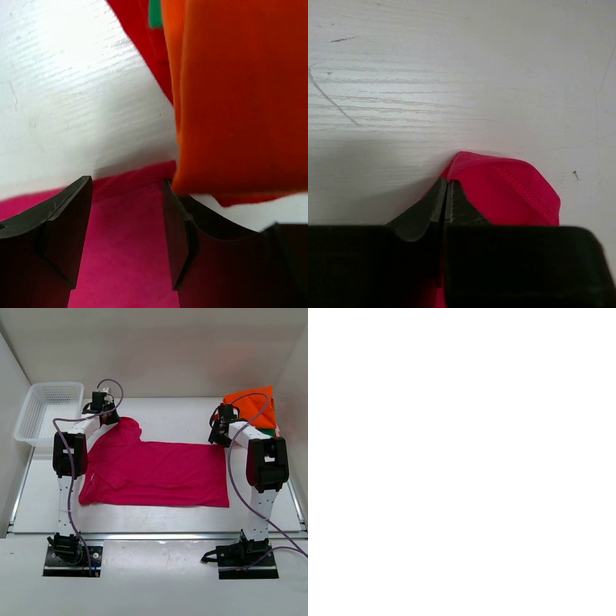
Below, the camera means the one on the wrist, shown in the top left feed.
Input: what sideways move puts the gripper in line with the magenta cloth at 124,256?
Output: Left: 2 mm.
